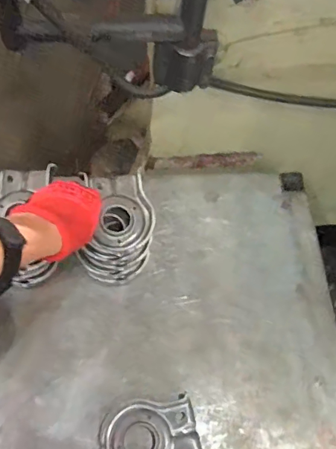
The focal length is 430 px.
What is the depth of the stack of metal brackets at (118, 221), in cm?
64.3
